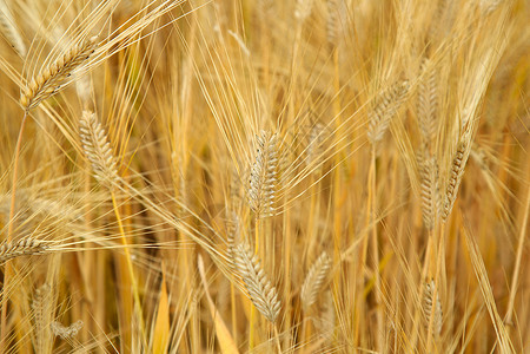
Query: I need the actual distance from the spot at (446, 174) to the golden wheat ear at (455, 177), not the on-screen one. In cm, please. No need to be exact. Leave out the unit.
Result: 1
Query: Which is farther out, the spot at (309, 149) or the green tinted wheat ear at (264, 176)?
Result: spot at (309, 149)
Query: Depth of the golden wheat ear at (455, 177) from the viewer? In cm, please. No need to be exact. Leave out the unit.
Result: 52
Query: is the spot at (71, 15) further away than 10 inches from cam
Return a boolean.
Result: true
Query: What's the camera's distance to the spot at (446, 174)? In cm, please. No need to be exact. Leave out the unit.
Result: 53
